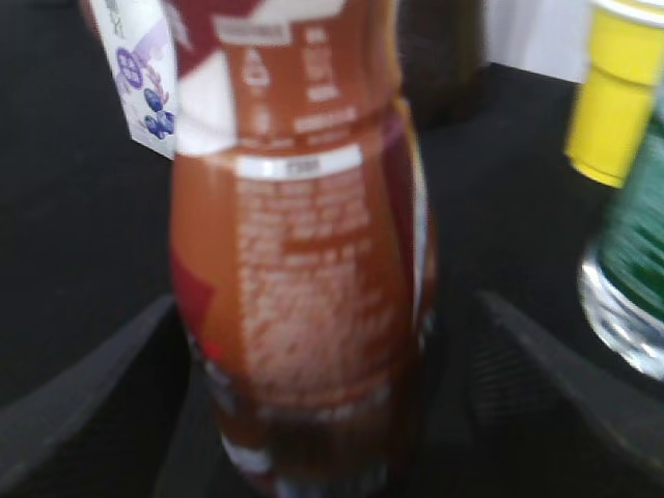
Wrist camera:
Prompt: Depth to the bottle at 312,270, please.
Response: Roughly 8.1cm.

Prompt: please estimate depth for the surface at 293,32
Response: It's about 6.7cm away.

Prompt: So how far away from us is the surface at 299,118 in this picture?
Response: Looks like 7.4cm.

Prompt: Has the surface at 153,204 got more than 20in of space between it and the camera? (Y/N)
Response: N

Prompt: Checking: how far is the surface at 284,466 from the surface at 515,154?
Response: About 18.5cm apart.

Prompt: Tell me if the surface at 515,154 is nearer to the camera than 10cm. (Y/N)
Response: N

